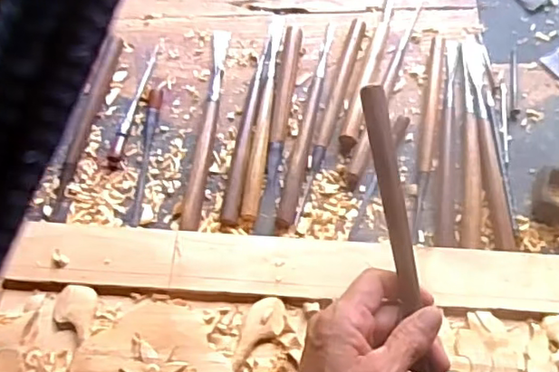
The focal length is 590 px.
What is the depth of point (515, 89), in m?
0.65
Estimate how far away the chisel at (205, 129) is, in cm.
60.8
